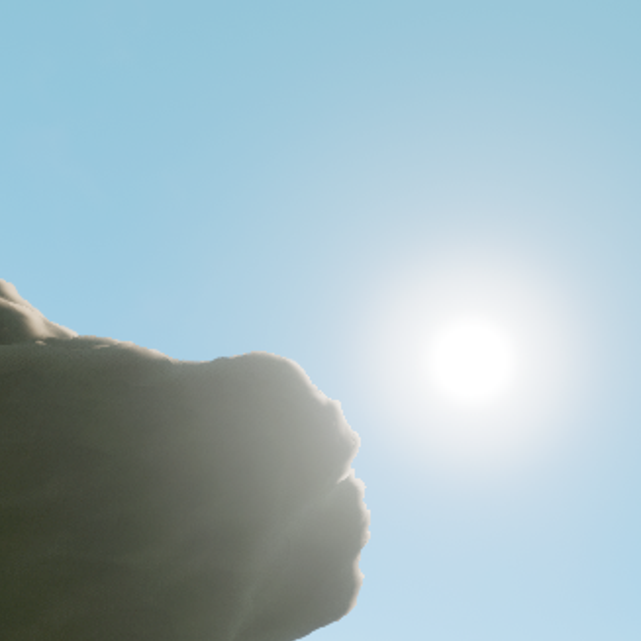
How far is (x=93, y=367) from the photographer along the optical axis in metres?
21.4

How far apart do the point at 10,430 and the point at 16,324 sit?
34.6 feet

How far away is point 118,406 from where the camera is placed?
19.3 m

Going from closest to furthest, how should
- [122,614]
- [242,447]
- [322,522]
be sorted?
1. [122,614]
2. [242,447]
3. [322,522]

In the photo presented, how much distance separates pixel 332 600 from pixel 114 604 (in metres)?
11.8

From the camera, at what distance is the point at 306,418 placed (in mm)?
24339

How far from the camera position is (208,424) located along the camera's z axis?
20.1 m

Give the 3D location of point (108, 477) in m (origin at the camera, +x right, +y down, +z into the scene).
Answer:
(-5.62, 4.40, 17.24)

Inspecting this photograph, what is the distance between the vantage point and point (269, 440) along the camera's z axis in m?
19.9

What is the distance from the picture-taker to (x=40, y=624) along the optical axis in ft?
50.4

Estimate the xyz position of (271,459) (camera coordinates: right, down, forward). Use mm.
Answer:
(-1473, 4535, 19583)

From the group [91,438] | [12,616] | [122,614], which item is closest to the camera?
[12,616]

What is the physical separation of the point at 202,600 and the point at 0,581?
4.93 m

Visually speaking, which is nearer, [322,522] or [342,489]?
[322,522]

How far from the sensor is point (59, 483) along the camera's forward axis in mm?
16606

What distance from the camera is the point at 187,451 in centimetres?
1857

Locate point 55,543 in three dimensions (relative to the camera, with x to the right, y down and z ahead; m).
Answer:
(-6.71, 5.88, 16.28)

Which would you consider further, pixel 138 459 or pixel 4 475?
pixel 138 459

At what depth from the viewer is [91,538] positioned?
16332 mm

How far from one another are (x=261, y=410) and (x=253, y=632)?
881 centimetres

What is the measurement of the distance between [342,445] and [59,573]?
12.9 metres

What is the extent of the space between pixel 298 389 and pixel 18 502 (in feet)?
39.0

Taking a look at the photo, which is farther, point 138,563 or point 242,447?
point 242,447
